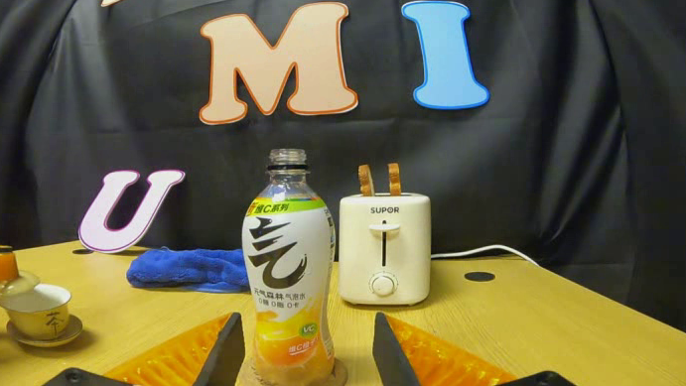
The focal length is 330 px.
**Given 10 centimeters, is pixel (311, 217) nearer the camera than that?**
No.

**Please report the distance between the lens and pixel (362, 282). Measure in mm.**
394 millimeters.

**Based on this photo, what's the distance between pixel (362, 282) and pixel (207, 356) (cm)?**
30.9 centimeters.

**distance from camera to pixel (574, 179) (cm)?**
50.7 centimeters.

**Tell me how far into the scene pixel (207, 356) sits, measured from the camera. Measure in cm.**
10.0 centimeters.

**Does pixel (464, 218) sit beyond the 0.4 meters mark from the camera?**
Yes.

